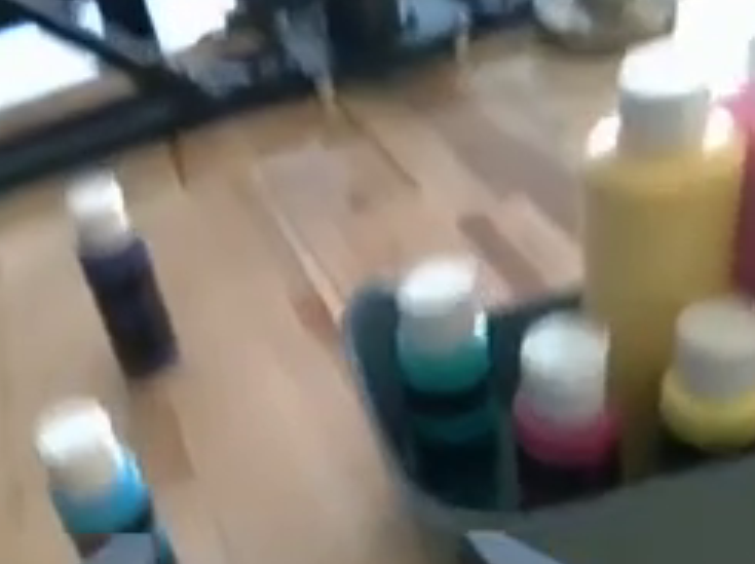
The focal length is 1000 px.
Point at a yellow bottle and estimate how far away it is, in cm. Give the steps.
Pixel: (664, 149)
Opposite edges: (587, 258), (731, 258)
Span in the image = 731 - 587 = 144 px
Real span: about 4.4 cm
Distance = focal length * real span / span in the image = 1000 * 4.4 / 144 = 30.6 cm
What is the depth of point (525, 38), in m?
0.723
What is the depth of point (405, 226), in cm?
57.8
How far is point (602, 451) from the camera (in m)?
0.325
